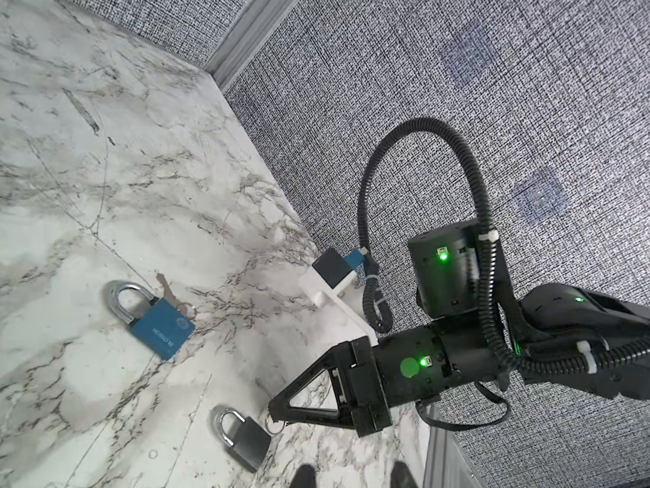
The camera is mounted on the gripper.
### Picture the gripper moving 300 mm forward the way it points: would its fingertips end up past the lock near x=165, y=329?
Yes

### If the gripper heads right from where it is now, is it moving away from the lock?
Yes

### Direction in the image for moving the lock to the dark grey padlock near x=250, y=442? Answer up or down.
Down

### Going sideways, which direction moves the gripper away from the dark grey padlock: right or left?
Right

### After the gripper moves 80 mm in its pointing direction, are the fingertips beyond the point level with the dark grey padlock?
No

